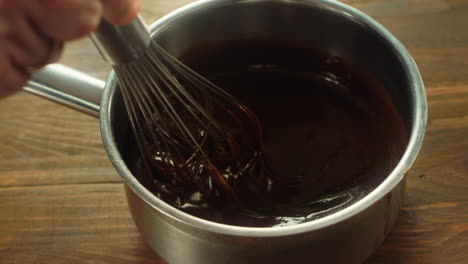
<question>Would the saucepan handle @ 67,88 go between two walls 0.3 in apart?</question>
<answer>No.</answer>
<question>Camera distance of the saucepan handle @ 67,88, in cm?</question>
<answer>50.3 cm.</answer>
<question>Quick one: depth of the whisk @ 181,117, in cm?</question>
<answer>53.6 cm.</answer>
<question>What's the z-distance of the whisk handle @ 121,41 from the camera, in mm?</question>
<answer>447 mm.</answer>
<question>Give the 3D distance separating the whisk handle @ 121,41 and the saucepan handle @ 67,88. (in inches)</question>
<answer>2.6 in.</answer>
